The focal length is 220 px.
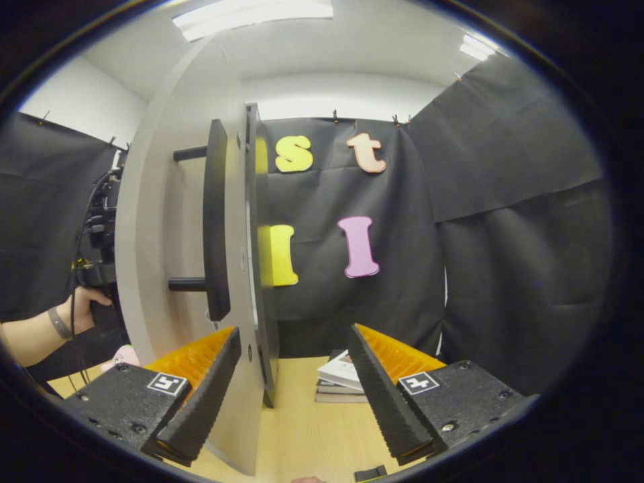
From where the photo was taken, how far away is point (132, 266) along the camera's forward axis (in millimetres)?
71

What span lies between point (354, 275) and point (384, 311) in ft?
0.798

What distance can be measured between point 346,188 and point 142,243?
38.30 inches

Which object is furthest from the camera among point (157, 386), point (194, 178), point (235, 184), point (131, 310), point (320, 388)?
point (320, 388)

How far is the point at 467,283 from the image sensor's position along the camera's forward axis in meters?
0.769

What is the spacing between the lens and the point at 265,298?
458 mm

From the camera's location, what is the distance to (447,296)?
882 mm

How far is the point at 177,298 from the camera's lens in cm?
10.8

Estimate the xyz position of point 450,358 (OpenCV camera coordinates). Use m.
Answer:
(0.667, 0.636, 0.775)

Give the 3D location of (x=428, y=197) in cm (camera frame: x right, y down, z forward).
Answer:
(53.9, -24.7, 96.7)

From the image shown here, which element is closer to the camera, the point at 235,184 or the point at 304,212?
the point at 235,184

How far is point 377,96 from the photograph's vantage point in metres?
1.108

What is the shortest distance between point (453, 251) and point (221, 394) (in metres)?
1.024

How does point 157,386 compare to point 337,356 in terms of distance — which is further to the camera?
point 337,356

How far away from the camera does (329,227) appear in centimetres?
95.3

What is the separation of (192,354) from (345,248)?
2.861ft

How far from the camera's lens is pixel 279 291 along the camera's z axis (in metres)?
0.901

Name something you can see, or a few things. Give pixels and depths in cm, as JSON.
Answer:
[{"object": "cabinet door", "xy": [184, 282], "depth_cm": 10.3}]
